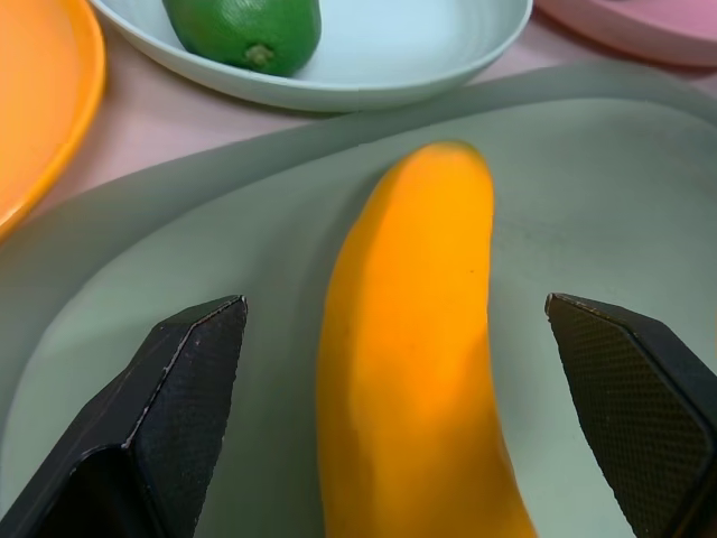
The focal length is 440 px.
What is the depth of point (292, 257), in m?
0.131
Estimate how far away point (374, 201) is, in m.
0.119
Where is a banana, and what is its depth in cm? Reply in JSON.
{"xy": [416, 358], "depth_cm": 9.0}
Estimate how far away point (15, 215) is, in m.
0.114
